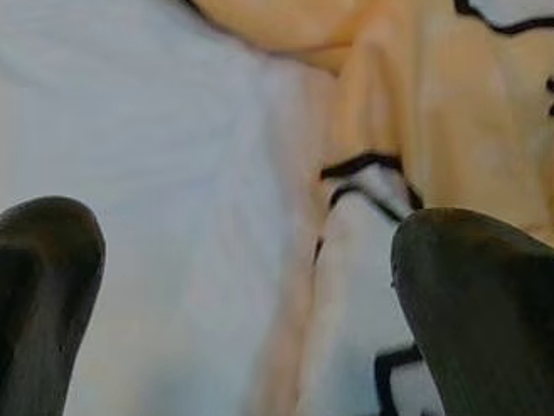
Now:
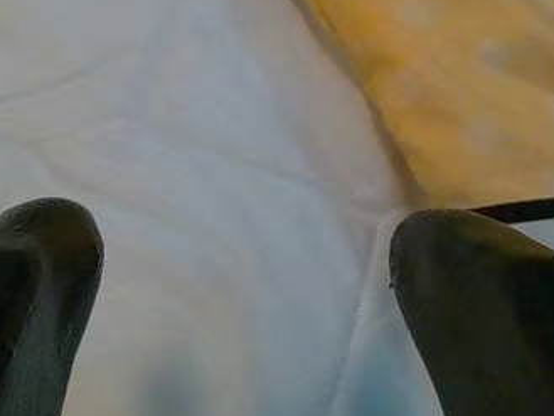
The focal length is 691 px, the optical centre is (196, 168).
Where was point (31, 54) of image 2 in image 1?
out of view
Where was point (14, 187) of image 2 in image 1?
out of view
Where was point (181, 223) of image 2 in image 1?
out of view
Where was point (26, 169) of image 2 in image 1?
out of view
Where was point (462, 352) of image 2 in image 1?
on the gripper
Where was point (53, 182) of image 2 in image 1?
out of view
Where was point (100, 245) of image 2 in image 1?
on the gripper
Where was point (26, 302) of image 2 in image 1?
on the gripper
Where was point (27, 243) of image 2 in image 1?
on the gripper
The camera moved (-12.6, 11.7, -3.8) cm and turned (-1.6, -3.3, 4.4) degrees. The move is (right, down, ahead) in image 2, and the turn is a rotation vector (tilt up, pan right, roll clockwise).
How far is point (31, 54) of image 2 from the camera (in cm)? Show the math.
Same point in image 1: out of view, so can't triangulate
Depth by eye ~ 24.7 cm
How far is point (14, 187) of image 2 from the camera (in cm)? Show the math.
Same point in image 1: out of view, so can't triangulate
Depth by eye ~ 22.1 cm
